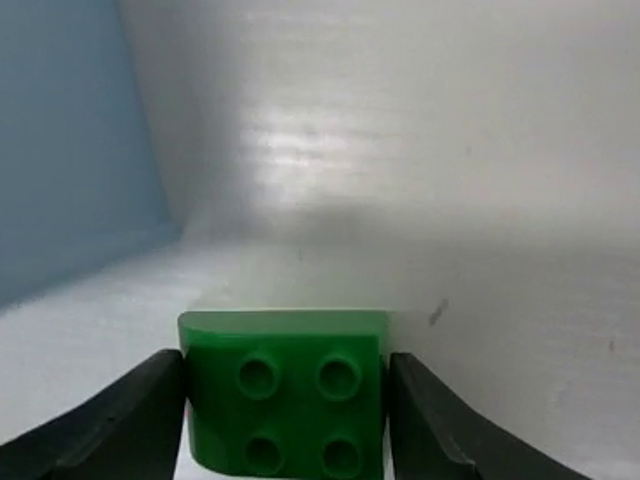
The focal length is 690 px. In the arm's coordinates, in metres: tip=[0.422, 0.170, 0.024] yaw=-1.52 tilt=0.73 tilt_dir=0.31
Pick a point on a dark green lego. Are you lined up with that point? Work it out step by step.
Dark green lego: at (286, 385)
Spot straight below the gripper: (284, 367)
Offset right in the image ≈ 0.004 m
Offset up in the image ≈ 0.001 m
Image right, in the arm's axes = (cos(yaw), sin(yaw)) = (cos(-1.52), sin(-1.52)) = (0.051, -0.999)
Image up, in the arm's axes = (-sin(yaw), cos(yaw)) = (0.999, 0.051)
Move = offset right * image right + offset up * image up = 0.004 * (0.051, -0.999) + 0.001 * (0.999, 0.051) = (0.001, -0.004) m
Goal = tip + move = (0.422, 0.170) + (0.001, -0.004) = (0.423, 0.166) m
Length of the move = sqrt(0.001^2 + (-0.004)^2) = 0.004 m
Lined up (within 0.02 m)? 0.004 < 0.02, so yes
